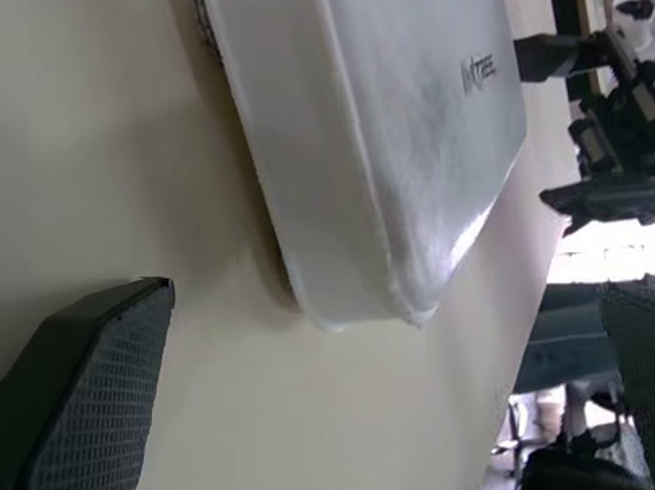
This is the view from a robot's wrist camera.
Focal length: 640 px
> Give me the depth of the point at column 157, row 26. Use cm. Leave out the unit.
11.7
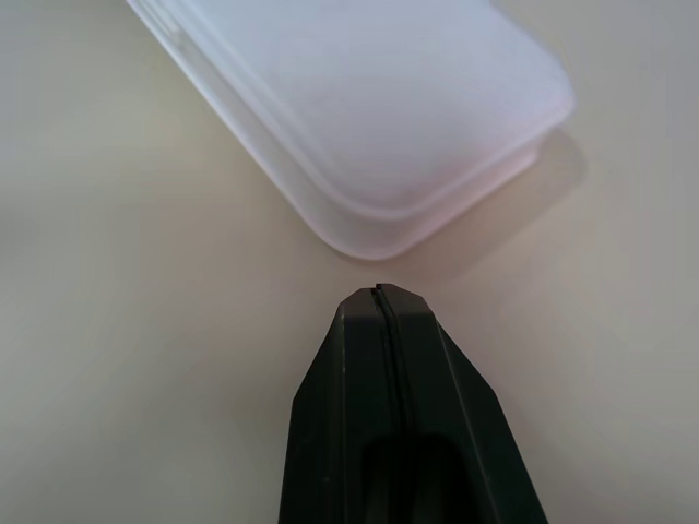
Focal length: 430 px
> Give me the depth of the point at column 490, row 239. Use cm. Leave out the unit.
11.5
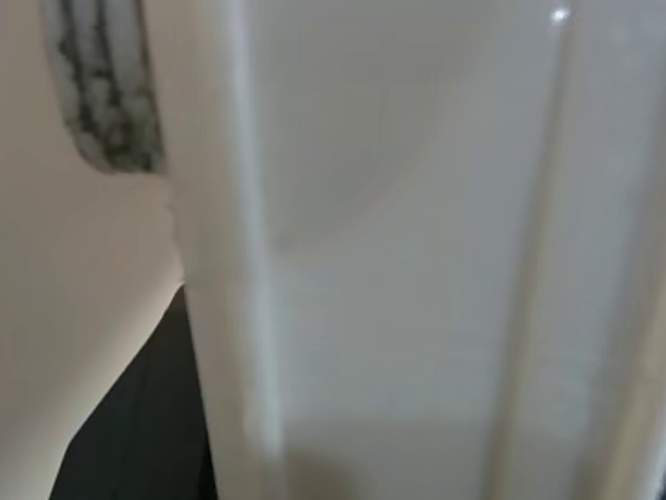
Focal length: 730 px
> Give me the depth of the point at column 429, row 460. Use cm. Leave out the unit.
5.8
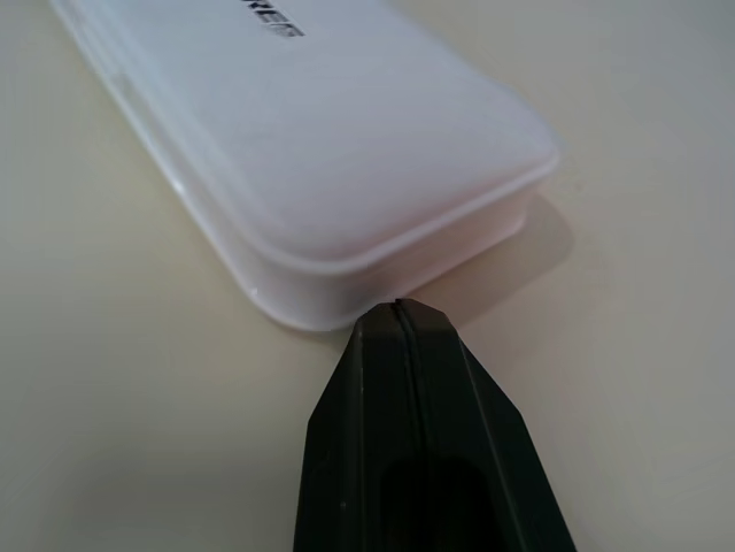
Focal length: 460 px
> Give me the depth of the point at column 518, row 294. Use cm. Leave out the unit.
11.6
